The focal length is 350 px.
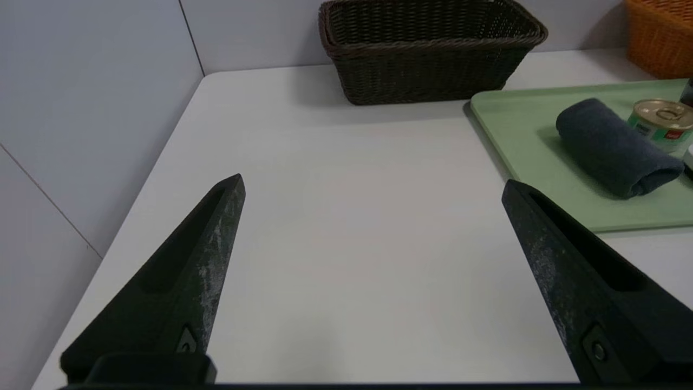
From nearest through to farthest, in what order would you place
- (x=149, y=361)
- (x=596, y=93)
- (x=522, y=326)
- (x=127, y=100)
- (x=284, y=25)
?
1. (x=149, y=361)
2. (x=522, y=326)
3. (x=127, y=100)
4. (x=596, y=93)
5. (x=284, y=25)

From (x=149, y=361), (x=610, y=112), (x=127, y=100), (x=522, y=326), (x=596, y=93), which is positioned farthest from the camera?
(x=596, y=93)

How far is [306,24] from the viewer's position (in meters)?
0.593

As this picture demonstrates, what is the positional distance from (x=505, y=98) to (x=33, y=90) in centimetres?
54.6

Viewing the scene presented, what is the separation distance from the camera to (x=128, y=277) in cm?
31.9

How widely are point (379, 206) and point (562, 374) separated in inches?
8.14

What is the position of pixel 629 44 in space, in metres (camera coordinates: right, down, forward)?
(0.487, -0.262, 0.593)

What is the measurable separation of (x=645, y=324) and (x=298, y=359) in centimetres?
23.4

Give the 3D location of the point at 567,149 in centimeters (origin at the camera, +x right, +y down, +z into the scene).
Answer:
(26.9, -5.8, 42.1)

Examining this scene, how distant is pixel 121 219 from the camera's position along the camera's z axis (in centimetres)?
38.9

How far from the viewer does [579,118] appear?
1.295ft

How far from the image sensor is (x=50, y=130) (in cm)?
30.1

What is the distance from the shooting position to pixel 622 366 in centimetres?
7.0

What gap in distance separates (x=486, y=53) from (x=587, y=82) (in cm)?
22.7

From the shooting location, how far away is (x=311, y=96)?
553mm

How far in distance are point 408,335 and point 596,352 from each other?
20.4 centimetres

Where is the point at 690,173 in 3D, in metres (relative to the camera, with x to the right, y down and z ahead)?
(0.377, -0.027, 0.379)

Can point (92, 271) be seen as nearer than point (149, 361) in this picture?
No

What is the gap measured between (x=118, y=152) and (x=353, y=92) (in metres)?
0.307

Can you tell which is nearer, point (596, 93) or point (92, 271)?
point (92, 271)

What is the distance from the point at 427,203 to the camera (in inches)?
14.58

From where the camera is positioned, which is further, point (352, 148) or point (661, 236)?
point (352, 148)

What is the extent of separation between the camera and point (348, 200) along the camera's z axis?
0.379 meters
